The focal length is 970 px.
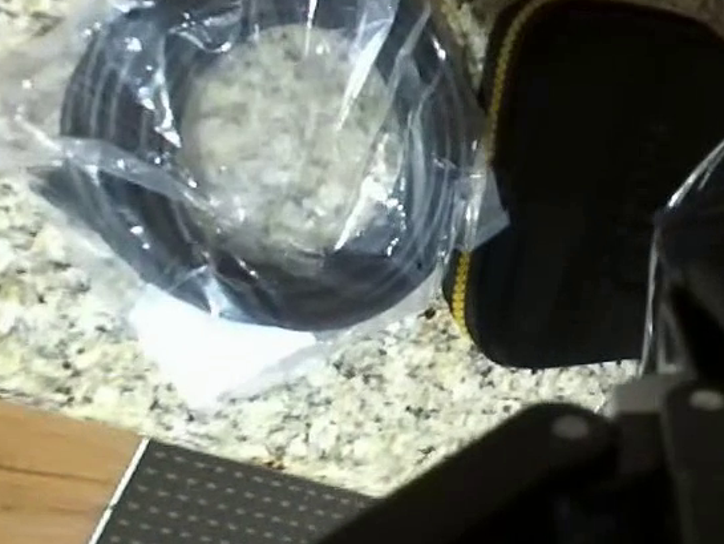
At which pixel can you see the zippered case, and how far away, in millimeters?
(615, 148), 334 millimeters

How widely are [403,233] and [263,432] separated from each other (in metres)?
0.10

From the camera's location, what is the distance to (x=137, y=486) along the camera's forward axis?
1.38 m

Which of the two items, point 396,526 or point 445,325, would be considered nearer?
point 396,526

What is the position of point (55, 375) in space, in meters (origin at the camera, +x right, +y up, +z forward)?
(-0.101, -0.035, 0.358)

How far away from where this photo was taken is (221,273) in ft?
1.08

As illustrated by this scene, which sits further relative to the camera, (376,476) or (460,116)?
(376,476)

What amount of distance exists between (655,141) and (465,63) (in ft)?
0.26

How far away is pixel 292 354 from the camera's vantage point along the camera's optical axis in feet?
1.16

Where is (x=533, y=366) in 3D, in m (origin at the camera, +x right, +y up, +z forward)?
(0.062, -0.035, 0.352)

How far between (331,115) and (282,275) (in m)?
0.06

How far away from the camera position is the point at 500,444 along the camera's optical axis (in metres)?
0.12

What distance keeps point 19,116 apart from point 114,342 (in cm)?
8.3

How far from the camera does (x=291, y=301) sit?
0.34m

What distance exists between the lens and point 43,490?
1.35m

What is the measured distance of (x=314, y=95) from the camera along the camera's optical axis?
343 millimetres

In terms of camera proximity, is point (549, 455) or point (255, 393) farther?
point (255, 393)

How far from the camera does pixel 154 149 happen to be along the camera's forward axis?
0.30 meters
